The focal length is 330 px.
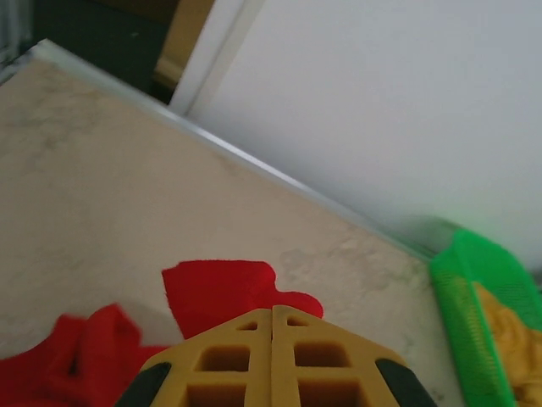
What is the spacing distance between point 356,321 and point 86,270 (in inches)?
16.21

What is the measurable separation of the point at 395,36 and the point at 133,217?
45.6cm

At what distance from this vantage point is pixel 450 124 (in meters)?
0.57

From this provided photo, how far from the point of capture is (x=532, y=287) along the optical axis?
28.78 inches

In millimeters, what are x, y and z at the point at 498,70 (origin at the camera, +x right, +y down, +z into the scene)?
(351, -198, 496)

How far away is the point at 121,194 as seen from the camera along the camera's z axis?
1.444 ft

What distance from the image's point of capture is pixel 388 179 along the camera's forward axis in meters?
0.69

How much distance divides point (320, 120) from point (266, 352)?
58.5cm

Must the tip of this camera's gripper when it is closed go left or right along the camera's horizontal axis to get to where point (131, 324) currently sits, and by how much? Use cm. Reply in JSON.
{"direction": "left", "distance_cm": 13.8}

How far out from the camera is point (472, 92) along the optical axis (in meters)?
0.53

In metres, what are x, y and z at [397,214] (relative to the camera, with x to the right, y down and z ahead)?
(0.304, 0.030, 0.769)

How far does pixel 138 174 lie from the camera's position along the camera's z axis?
470 mm

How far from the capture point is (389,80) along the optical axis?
1.758 ft

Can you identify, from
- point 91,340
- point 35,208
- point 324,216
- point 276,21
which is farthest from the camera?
point 324,216

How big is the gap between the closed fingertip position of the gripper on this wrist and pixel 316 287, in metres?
0.46

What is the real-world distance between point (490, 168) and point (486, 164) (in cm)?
1.5

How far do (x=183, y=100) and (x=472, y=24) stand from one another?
1.582ft

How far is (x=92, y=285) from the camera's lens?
36.7cm

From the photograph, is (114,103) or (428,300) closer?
(114,103)

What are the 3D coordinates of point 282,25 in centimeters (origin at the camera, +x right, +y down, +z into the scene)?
(2.3, -26.8, 50.2)

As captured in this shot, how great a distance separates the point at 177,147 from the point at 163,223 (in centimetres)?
14.1

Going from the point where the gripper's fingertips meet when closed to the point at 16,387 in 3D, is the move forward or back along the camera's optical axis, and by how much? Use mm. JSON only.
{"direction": "forward", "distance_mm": 191}

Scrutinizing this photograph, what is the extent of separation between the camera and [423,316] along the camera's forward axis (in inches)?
25.22

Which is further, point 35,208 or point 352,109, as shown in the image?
point 352,109

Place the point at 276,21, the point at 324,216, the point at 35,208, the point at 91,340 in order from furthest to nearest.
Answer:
the point at 324,216, the point at 276,21, the point at 35,208, the point at 91,340

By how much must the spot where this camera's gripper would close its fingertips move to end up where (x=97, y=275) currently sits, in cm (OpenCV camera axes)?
(-19.6, 5.0, 28.2)

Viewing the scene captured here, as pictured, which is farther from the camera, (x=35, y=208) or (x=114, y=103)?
(x=114, y=103)
